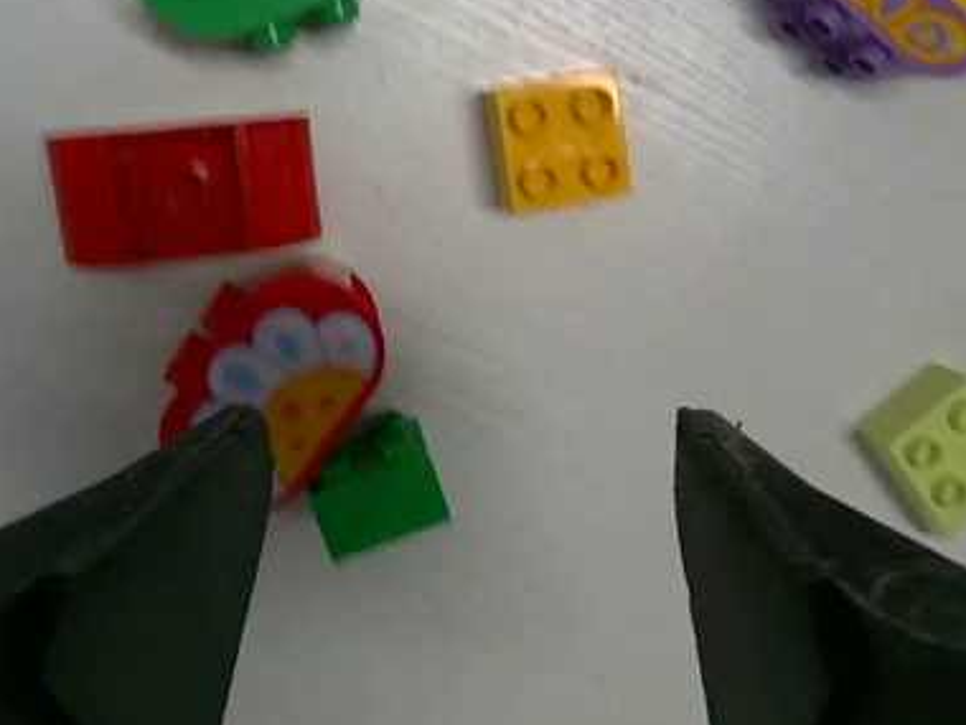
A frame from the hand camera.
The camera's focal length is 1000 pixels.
Prompt: Calling sorted(objects, key=lambda o: o.y) on pixel coordinates with y pointing down, which is last, the small green brick at (939, 441) or the yellow brick at (555, 128)?
Response: the small green brick

Prompt: If the image is revealed gradually from the bottom up, which of the small green brick at (939, 441) or the yellow brick at (555, 128) appears last?
Response: the yellow brick

Prompt: If objects are stored in an array ordered by image column, with index 0 at the left, which gets the last index: the small green brick at (939, 441) or the yellow brick at (555, 128)?
Response: the small green brick

